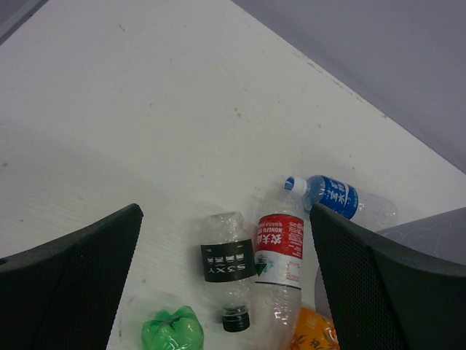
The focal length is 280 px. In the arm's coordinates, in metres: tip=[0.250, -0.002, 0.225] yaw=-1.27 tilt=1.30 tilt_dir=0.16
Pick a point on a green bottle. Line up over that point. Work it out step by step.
Green bottle: at (178, 331)
Going straight down, the gripper lands at: (142, 267)
Error right in the image: about 0.032 m
Error up in the image: about -0.062 m
Image right, in the arm's axes = (cos(yaw), sin(yaw)) = (cos(-1.27), sin(-1.27)) = (0.296, -0.955)
Image up, in the arm's axes = (-sin(yaw), cos(yaw)) = (0.955, 0.296)
Move = error right * image right + error up * image up = 0.032 * (0.296, -0.955) + (-0.062) * (0.955, 0.296) = (-0.050, -0.049) m
Target = tip + move = (0.250, -0.002) + (-0.050, -0.049) = (0.200, -0.051) m
Length of the move = sqrt((-0.050)^2 + (-0.049)^2) = 0.070 m
Lined up before the move (within 0.02 m)? 0.070 >= 0.02, so no
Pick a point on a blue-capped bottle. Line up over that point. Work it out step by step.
Blue-capped bottle: at (368, 209)
Going straight down, the gripper lands at: (142, 267)
Error right in the image: about 0.329 m
Error up in the image: about 0.101 m
Image right, in the arm's axes = (cos(yaw), sin(yaw)) = (cos(-1.27), sin(-1.27)) = (0.296, -0.955)
Image up, in the arm's axes = (-sin(yaw), cos(yaw)) = (0.955, 0.296)
Move = error right * image right + error up * image up = 0.329 * (0.296, -0.955) + 0.101 * (0.955, 0.296) = (0.194, -0.284) m
Target = tip + move = (0.250, -0.002) + (0.194, -0.284) = (0.444, -0.286) m
Length of the move = sqrt(0.194^2 + (-0.284)^2) = 0.344 m
Lined up before the move (within 0.02 m)? 0.344 >= 0.02, so no
